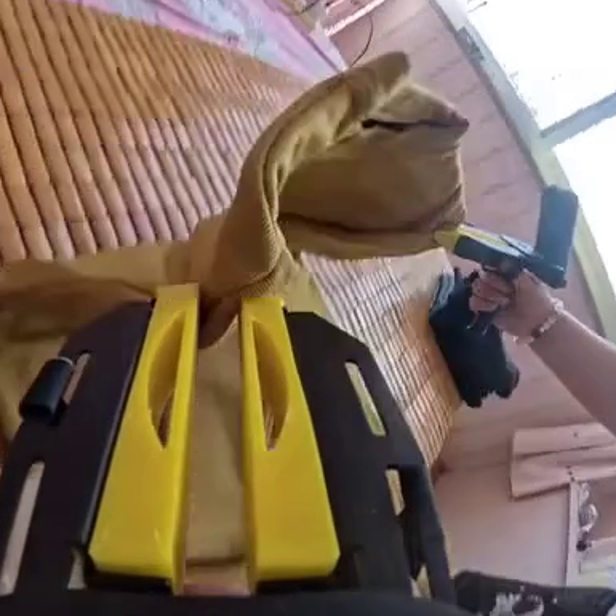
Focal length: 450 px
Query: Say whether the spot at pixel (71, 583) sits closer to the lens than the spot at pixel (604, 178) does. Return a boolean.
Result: true
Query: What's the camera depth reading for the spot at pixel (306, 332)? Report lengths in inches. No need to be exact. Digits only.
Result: 4
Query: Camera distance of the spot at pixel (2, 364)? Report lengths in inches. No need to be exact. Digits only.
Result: 9
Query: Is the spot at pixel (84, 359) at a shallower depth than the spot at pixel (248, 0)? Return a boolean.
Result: true
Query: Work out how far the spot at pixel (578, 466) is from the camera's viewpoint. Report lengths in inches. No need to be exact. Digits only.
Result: 59
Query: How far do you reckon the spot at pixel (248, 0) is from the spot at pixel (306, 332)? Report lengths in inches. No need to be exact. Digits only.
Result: 41
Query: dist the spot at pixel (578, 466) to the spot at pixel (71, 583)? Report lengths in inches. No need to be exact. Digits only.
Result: 74
